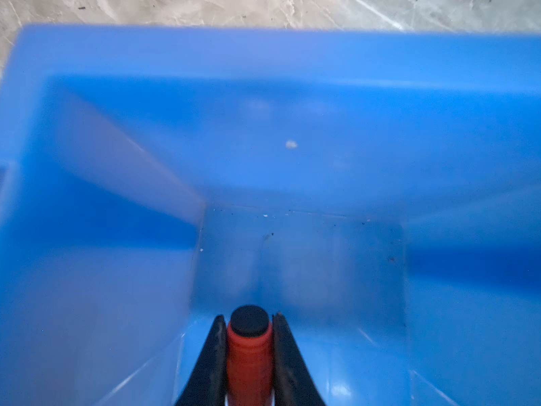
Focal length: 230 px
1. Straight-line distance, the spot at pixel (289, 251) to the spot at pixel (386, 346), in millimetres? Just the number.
69
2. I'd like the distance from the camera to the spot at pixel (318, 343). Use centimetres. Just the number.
13.1
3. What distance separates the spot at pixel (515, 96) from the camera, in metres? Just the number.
0.043
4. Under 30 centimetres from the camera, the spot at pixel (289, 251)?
yes
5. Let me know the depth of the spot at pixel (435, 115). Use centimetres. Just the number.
4.8
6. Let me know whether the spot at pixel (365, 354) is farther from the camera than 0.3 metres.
no
